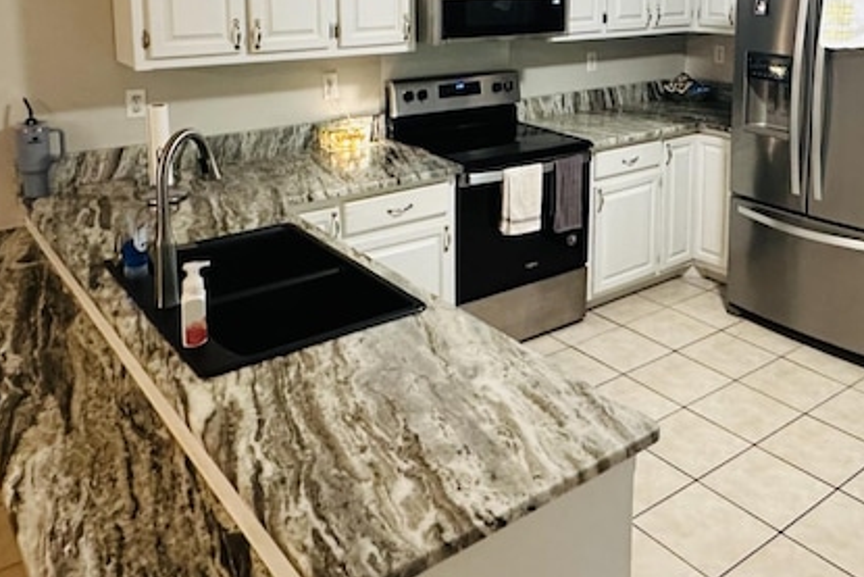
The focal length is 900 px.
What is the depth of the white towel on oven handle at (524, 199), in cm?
394.5
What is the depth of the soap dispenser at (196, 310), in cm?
191.5
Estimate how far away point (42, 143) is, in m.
3.131
